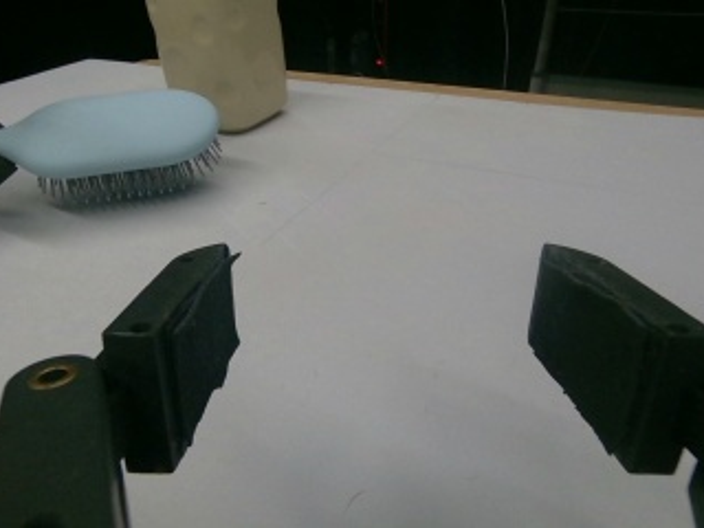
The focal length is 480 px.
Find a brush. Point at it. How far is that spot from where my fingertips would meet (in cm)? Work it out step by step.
Where the fingertips would meet: pixel (382, 291), depth ≈ 11.2 cm
Brush: pixel (117, 148), depth ≈ 26.7 cm
Ahead = object depth - fingertip depth = 26.7 - 11.2 = 15.5 cm
Right of the fingertips ≈ -13.6 cm
Down from the fingertips ≈ -7.1 cm
Total distance = √(ahead² + right² + down²) = √(15.5² + (-13.6)² + (-7.1)²) = 21.8 cm
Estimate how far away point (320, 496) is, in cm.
14.2
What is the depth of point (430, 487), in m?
0.14
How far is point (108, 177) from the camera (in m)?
0.29
